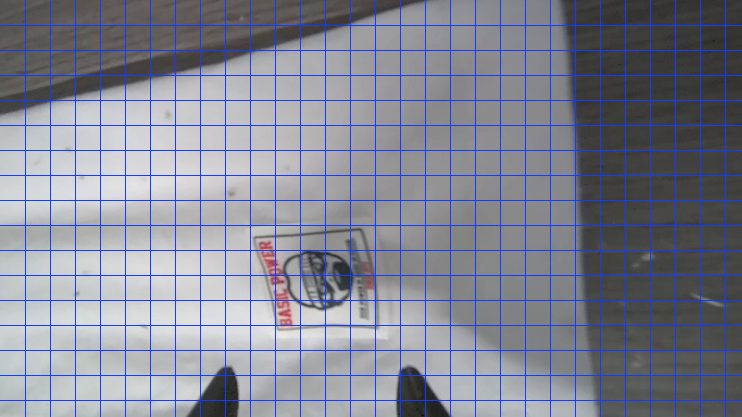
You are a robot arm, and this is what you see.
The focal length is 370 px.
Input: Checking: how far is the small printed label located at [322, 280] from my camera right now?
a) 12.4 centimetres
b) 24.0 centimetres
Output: a) 12.4 centimetres
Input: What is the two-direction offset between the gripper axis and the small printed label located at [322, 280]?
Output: 0.0 centimetres right, then 0.1 centimetres up
